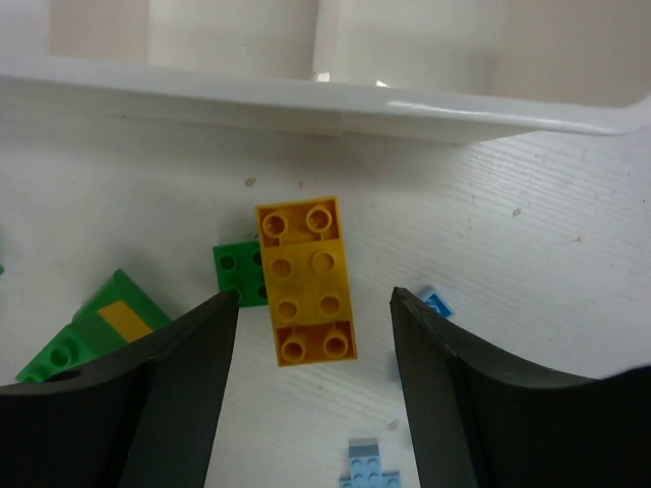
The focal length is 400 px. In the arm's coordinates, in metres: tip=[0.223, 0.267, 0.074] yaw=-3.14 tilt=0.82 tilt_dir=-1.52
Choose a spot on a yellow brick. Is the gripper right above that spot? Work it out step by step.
Yellow brick: at (120, 317)
Spot straight below the gripper: (313, 298)
Offset right in the picture ≈ -0.086 m
Offset up in the picture ≈ -0.012 m
Picture right, in the arm's axes = (cos(yaw), sin(yaw)) = (cos(-3.14), sin(-3.14)) = (-1.000, -0.002)
Picture up, in the arm's axes = (-sin(yaw), cos(yaw)) = (0.002, -1.000)
Move = offset right · picture right + offset up · picture up = -0.086 · (-1.000, -0.002) + (-0.012) · (0.002, -1.000) = (0.086, 0.012) m
Goal = tip + move = (0.223, 0.267) + (0.086, 0.012) = (0.309, 0.279) m
Distance to move = √(0.086² + 0.012²) = 0.087 m
Lined up (within 0.02 m)? 0.087 ≥ 0.02, so no
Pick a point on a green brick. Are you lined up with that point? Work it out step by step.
Green brick: at (86, 340)
Spot straight below the gripper: (313, 298)
Offset right in the picture ≈ -0.086 m
Offset up in the picture ≈ -0.015 m
Picture right, in the arm's axes = (cos(yaw), sin(yaw)) = (cos(-3.14), sin(-3.14)) = (-1.000, -0.002)
Picture up, in the arm's axes = (-sin(yaw), cos(yaw)) = (0.002, -1.000)
Move = offset right · picture right + offset up · picture up = -0.086 · (-1.000, -0.002) + (-0.015) · (0.002, -1.000) = (0.086, 0.015) m
Goal = tip + move = (0.223, 0.267) + (0.086, 0.015) = (0.309, 0.282) m
Distance to move = √(0.086² + 0.015²) = 0.087 m
Lined up (within 0.02 m)? 0.087 ≥ 0.02, so no
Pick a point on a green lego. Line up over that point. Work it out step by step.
Green lego: at (238, 261)
Spot straight below the gripper: (313, 298)
Offset right in the picture ≈ -0.038 m
Offset up in the picture ≈ 0.011 m
Picture right, in the arm's axes = (cos(yaw), sin(yaw)) = (cos(-3.14), sin(-3.14)) = (-1.000, -0.002)
Picture up, in the arm's axes = (-sin(yaw), cos(yaw)) = (0.002, -1.000)
Move = offset right · picture right + offset up · picture up = -0.038 · (-1.000, -0.002) + 0.011 · (0.002, -1.000) = (0.038, -0.011) m
Goal = tip + move = (0.223, 0.267) + (0.038, -0.011) = (0.261, 0.256) m
Distance to move = √(0.038² + (-0.011)²) = 0.040 m
Lined up to begin with (within 0.02 m)? 0.040 ≥ 0.02, so no
